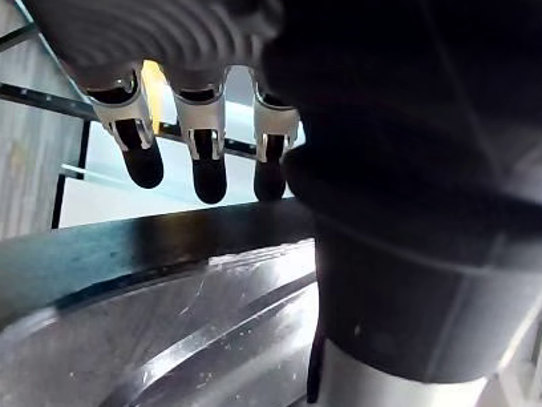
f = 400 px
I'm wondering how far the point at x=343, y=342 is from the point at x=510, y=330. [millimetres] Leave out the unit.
31
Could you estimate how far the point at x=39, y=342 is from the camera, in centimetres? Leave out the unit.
9
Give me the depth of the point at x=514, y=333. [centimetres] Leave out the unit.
7
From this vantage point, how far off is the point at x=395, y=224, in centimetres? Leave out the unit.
6
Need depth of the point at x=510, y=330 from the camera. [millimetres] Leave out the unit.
70
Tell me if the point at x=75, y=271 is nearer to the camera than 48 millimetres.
no
